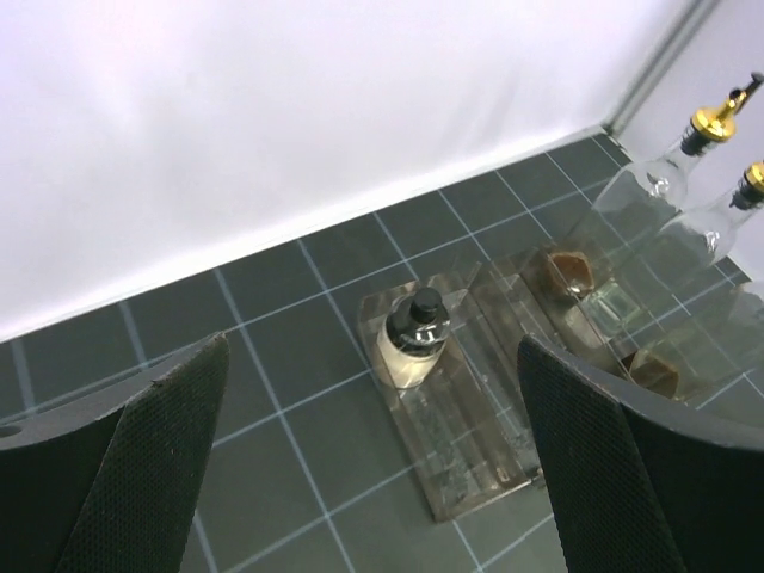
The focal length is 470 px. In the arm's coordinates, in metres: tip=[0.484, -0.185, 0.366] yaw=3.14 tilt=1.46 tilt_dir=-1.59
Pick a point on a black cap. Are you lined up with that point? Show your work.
Black cap: at (425, 303)
Where the gripper would land if it went straight down: (329, 509)
Offset right in the image ≈ 0.068 m
Offset up in the image ≈ 0.138 m
Image right, in the arm's axes = (cos(yaw), sin(yaw)) = (cos(3.14), sin(3.14)) = (-1.000, 0.002)
Image up, in the arm's axes = (-sin(yaw), cos(yaw)) = (-0.002, -1.000)
Move = offset right × image right + offset up × image up = 0.068 × (-1.000, 0.002) + 0.138 × (-0.002, -1.000) = (-0.068, -0.138) m
Target = tip + move = (0.484, -0.185) + (-0.068, -0.138) = (0.416, -0.323) m
Length of the move = √((-0.068)² + (-0.138)²) = 0.154 m
Lined up (within 0.02 m)? 0.154 ≥ 0.02, so no
